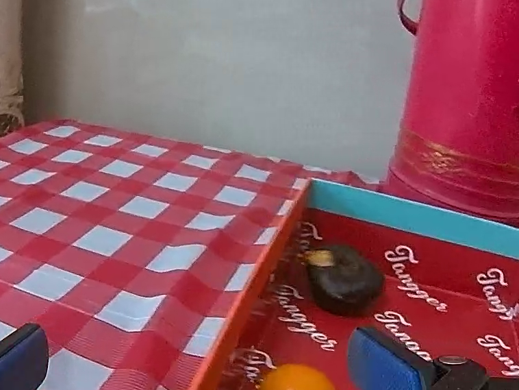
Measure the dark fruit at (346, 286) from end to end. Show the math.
True size ~ 4.3 cm
Opposite edges: (338, 244), (353, 315)
Apparent size = sqrt((353 - 338)**2 + (315 - 244)**2) = 73 px
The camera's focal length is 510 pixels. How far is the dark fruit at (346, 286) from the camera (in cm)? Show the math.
Depth = focal length * true size / apparent size = 510 * 4.3 / 73 = 30.0 cm
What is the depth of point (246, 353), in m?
0.243
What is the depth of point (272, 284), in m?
0.266
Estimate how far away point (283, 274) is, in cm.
30.0
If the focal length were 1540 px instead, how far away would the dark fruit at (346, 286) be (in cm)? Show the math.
Depth = focal length * true size / apparent size = 1540 * 4.3 / 73 = 90.7 cm
